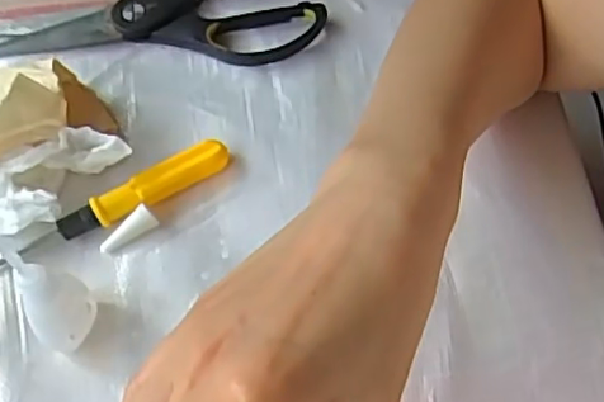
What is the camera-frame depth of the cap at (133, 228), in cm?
40.8
